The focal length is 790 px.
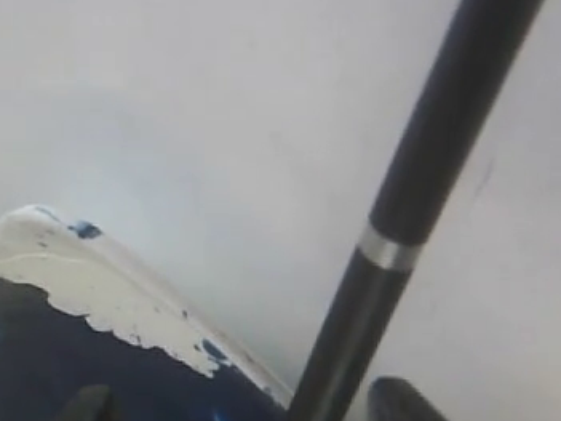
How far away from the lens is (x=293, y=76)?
0.16 metres

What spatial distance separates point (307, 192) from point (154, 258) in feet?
0.19

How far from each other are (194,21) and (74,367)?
5.04 inches

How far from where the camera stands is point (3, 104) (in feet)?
0.72

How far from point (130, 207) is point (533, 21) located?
114mm

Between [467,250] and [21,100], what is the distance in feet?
0.42

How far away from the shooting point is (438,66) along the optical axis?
136 millimetres

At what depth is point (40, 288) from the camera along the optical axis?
227mm

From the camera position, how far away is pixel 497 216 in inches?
5.62

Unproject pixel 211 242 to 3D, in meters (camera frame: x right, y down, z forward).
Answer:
(-0.017, 0.008, 0.191)

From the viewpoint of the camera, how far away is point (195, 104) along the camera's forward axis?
0.17 metres

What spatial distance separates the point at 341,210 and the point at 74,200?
8.9 cm

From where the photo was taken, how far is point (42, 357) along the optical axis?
253 mm

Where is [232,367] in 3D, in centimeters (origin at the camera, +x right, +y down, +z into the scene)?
(-1.2, 3.9, 19.6)

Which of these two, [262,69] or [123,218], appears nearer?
[262,69]

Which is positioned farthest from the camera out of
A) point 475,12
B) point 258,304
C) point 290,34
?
point 258,304

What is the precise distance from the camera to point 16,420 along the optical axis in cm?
28.5

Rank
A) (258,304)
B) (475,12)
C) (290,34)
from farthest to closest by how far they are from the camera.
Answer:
(258,304), (290,34), (475,12)

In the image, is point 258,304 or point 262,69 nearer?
point 262,69

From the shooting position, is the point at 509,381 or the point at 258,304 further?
the point at 258,304

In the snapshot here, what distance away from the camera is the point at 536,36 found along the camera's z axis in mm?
127

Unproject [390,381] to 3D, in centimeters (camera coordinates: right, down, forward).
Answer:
(1.6, 2.5, 11.5)
